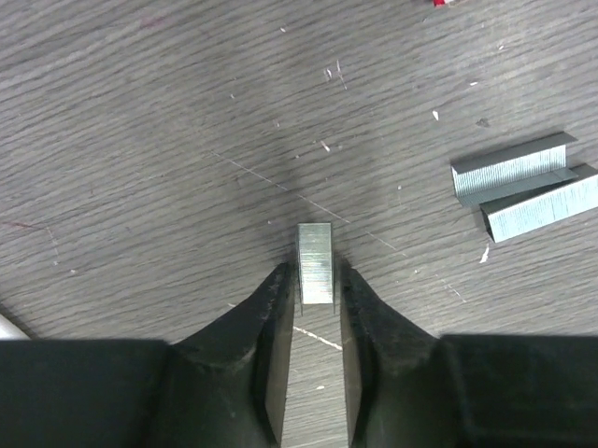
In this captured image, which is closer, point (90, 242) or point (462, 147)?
point (462, 147)

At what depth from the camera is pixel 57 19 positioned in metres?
0.11

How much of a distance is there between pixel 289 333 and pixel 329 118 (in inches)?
2.71

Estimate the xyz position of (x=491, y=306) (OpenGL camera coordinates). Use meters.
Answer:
(0.077, -0.033, -0.157)

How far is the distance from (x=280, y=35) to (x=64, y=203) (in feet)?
0.30

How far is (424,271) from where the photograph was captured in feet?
0.49

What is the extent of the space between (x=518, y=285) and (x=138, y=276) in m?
0.14

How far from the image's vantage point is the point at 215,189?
135 millimetres

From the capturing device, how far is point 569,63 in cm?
11.1

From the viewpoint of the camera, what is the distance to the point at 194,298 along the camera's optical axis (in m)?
0.16

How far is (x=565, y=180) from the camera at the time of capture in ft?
0.41

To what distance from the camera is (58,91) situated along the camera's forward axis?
0.396ft

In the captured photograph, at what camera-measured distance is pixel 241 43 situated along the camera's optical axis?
11.2cm

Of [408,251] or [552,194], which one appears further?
[408,251]

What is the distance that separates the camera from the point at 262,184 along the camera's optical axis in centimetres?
13.3

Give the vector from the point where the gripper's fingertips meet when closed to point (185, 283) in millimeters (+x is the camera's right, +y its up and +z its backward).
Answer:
(-48, -4, -6)

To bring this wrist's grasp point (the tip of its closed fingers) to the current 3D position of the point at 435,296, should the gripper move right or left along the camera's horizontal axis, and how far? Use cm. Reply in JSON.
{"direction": "right", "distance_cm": 4.8}

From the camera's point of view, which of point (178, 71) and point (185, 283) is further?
point (185, 283)

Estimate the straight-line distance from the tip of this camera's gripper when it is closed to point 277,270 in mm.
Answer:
19

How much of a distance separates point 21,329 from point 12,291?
0.02m

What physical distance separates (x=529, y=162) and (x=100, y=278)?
0.16 meters

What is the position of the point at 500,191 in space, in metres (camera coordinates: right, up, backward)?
(0.066, 0.011, -0.129)

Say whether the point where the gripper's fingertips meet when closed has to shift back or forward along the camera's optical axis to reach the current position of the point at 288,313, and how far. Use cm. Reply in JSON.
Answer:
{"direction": "back", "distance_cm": 2.7}

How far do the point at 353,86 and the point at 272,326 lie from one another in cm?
7.2

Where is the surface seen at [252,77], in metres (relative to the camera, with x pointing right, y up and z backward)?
(-0.013, 0.042, -0.117)
